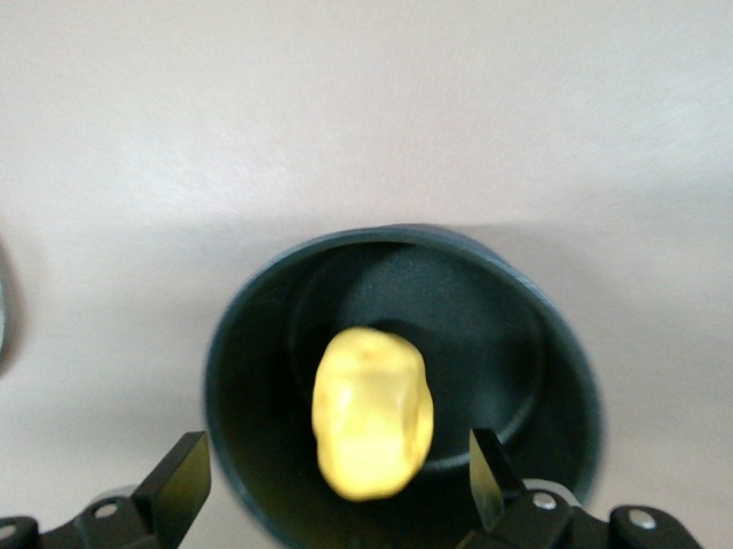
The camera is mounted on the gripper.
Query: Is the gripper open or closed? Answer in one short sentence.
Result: The gripper is open.
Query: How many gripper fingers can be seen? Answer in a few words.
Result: Two gripper fingers.
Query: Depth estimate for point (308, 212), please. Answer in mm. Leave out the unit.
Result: 262
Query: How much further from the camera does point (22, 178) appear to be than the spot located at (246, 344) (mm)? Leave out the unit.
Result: 83
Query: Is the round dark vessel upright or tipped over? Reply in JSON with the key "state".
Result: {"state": "upright"}
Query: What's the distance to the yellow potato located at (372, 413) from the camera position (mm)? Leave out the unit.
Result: 228
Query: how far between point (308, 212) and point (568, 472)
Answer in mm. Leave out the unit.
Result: 187
